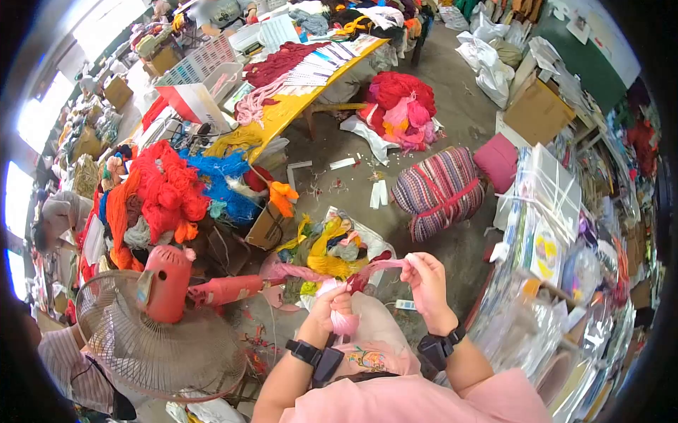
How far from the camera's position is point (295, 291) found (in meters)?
1.10

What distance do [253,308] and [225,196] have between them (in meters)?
0.76

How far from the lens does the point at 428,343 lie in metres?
0.26

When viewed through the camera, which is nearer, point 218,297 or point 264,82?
point 218,297

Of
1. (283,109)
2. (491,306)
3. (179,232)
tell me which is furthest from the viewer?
(283,109)

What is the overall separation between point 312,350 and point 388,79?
1327mm

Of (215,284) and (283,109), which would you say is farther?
(283,109)

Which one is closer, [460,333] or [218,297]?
[460,333]

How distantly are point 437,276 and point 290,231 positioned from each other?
1150mm

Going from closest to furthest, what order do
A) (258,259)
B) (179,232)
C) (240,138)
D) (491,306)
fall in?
(491,306) < (179,232) < (240,138) < (258,259)

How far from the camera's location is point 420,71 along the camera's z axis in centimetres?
158.2

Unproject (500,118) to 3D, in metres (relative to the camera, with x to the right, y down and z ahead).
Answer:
(1.543, -0.886, 1.516)

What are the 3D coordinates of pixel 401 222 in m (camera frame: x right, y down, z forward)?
(0.384, 0.067, 1.304)

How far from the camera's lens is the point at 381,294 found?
1.17m

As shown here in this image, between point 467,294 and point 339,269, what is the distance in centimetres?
86.0

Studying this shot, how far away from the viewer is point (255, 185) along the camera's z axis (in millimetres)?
1031

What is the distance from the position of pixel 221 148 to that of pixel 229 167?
0.11 m

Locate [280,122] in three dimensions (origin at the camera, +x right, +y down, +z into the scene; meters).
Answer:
(-0.253, -0.385, 0.861)

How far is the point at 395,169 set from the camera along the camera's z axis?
138.4cm

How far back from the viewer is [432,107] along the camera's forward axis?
123.0cm

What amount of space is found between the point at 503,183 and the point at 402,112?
0.73m

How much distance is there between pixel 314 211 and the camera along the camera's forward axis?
1.33 metres

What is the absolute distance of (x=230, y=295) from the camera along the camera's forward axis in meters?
0.54
